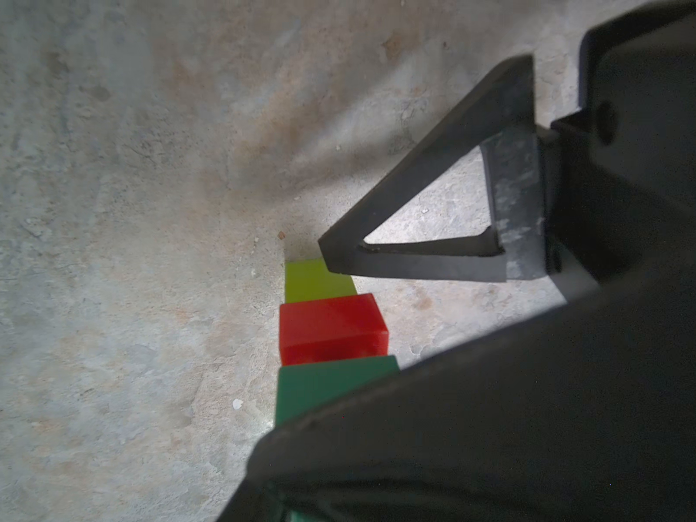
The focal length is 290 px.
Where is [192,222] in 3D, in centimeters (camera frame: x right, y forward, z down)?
(-6.3, 12.1, -1.5)

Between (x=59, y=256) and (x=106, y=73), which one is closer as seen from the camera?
(x=106, y=73)

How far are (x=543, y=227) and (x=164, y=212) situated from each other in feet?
0.440

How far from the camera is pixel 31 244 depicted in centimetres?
11.4

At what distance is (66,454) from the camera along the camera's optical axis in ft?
0.561

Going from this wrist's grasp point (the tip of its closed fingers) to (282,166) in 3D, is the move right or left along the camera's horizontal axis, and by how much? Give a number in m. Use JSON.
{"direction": "left", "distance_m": 0.026}

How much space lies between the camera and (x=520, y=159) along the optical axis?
0.257 ft

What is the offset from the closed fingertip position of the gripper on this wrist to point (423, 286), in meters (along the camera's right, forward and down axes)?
(0.041, 0.067, -0.041)

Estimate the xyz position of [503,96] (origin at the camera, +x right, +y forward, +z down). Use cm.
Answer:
(3.7, 7.2, -3.7)

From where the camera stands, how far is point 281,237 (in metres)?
0.130

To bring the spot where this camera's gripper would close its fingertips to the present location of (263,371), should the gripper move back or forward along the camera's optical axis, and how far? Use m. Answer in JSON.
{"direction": "forward", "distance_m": 0.075}

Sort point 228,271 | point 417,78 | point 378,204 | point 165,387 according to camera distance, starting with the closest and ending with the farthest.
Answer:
point 378,204
point 417,78
point 228,271
point 165,387

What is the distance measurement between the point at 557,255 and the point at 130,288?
0.539 feet

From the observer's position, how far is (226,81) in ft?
0.331

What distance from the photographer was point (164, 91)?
0.325ft

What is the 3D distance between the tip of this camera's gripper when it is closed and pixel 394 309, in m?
0.080

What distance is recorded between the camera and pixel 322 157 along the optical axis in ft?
0.385

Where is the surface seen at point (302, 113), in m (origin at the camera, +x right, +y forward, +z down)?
(-0.017, 0.109, -0.050)

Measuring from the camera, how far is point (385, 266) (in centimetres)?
10.0

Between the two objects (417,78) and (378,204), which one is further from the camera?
(417,78)

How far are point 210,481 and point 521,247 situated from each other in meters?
0.251

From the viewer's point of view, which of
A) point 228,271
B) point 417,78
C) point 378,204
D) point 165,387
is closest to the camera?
point 378,204

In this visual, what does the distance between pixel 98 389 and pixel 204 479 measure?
10.6 cm

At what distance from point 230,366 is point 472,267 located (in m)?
0.136

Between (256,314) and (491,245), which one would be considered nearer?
(491,245)

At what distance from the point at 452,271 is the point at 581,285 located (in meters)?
0.034

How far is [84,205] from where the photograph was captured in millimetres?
111
